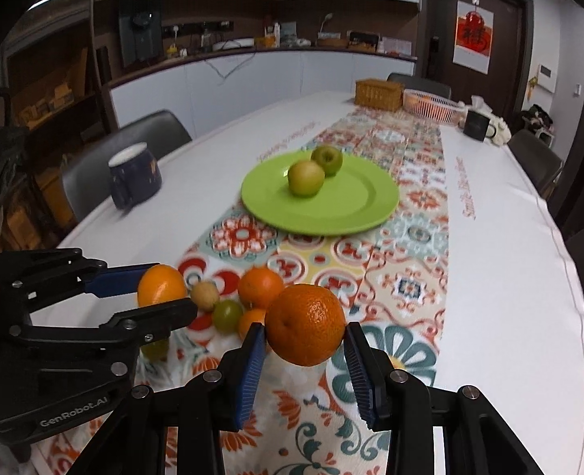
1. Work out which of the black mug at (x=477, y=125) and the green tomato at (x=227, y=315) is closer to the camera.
green tomato
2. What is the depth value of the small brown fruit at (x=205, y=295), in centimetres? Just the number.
21.0
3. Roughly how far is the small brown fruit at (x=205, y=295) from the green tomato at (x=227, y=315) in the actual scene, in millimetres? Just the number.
34
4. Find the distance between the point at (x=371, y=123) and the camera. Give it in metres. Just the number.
0.635
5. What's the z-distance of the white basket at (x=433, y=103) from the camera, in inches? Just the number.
26.7
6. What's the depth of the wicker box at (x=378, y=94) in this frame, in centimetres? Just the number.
74.7
